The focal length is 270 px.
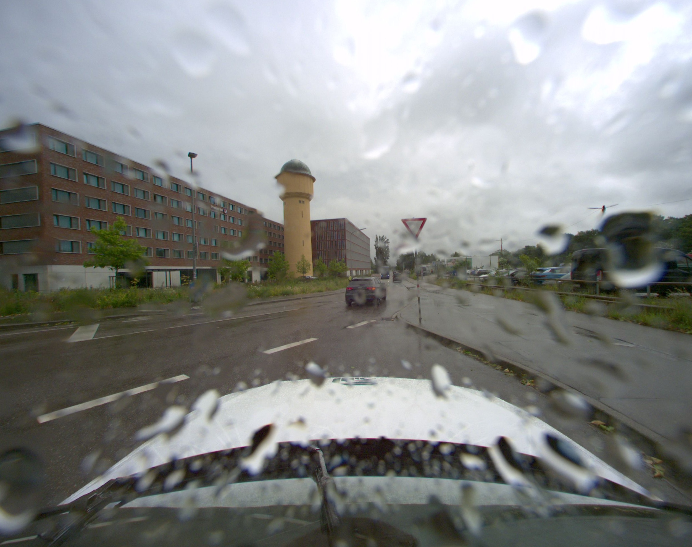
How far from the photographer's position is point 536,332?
18.6ft

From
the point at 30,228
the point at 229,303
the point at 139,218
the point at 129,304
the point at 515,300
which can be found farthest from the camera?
the point at 139,218

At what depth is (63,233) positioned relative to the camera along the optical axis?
33351 millimetres

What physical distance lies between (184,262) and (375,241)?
52382mm

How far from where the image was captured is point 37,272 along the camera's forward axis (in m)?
32.2

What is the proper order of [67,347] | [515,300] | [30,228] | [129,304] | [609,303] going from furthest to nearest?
[30,228] > [129,304] > [515,300] > [609,303] > [67,347]

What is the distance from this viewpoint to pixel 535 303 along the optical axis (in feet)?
33.7

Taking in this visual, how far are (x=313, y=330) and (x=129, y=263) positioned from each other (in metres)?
20.5

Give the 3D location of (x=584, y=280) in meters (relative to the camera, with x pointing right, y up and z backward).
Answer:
(11.40, -0.32, -12.60)

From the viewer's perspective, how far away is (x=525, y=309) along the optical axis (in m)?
9.09

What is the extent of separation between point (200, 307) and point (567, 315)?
15534 millimetres

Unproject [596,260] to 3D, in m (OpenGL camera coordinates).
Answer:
(11.86, 0.61, -12.53)

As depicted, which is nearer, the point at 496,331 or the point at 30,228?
the point at 496,331

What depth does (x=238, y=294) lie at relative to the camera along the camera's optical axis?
60.6 feet

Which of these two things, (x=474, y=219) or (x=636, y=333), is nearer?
(x=636, y=333)

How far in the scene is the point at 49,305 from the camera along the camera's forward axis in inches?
539

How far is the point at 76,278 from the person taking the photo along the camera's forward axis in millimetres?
34485

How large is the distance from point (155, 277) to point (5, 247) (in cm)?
1565

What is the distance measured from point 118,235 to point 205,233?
3808 cm

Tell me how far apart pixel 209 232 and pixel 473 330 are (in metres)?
61.4

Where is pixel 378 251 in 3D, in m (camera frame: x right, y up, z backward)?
(1.09, 0.72, -8.87)

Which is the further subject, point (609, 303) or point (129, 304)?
point (129, 304)

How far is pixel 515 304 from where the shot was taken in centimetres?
1066
